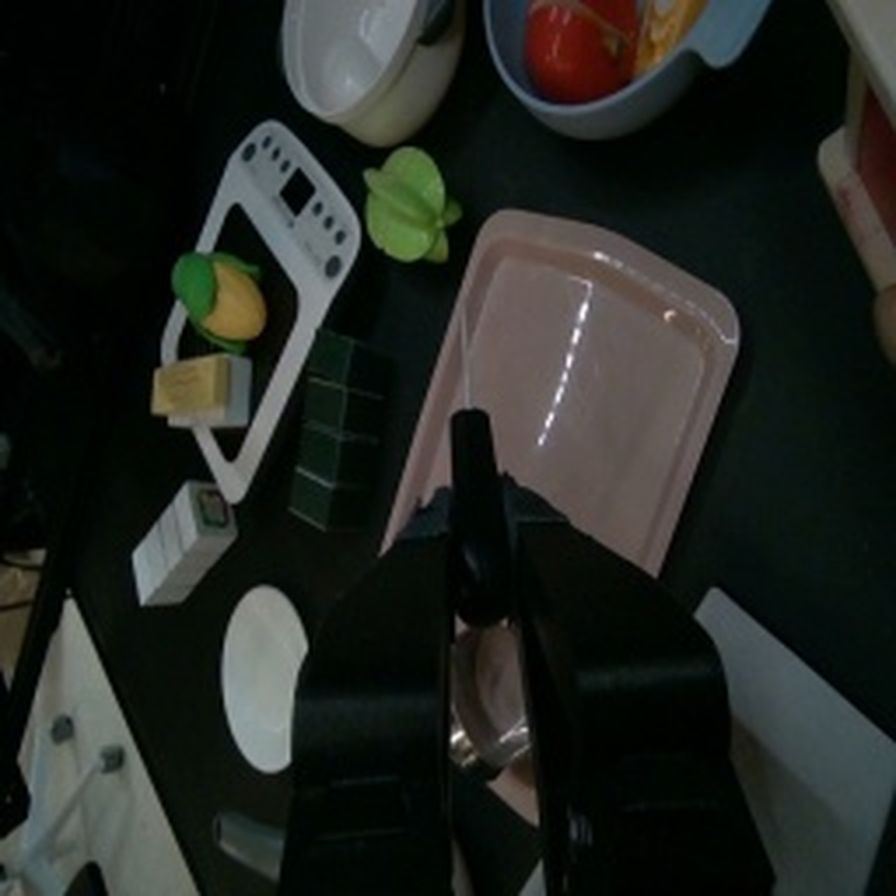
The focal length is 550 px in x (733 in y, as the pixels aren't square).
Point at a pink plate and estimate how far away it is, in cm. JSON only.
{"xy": [603, 362], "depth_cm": 28.9}
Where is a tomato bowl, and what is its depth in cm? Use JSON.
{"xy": [593, 47], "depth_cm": 25.1}
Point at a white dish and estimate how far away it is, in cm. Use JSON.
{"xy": [264, 670], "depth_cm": 42.1}
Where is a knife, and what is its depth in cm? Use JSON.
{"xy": [467, 488], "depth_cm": 12.8}
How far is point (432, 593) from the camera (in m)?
0.091
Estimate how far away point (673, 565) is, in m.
0.264
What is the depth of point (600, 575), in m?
0.092
